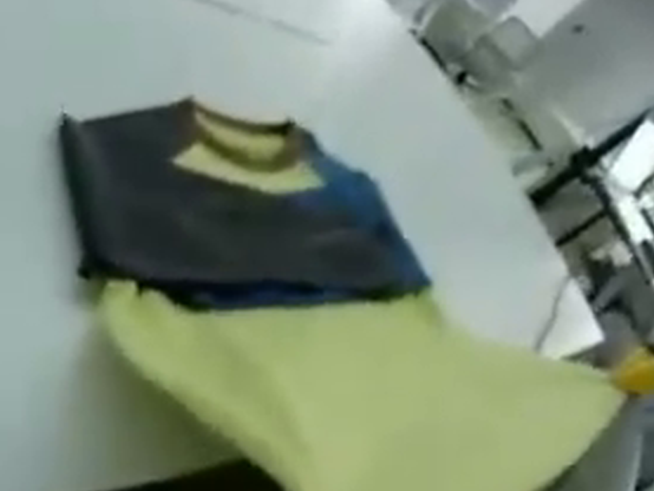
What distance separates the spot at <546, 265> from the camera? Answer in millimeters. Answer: 824 millimeters or so.
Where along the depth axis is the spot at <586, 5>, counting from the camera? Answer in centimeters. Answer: About 430.9 centimeters.
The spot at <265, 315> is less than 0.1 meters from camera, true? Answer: no
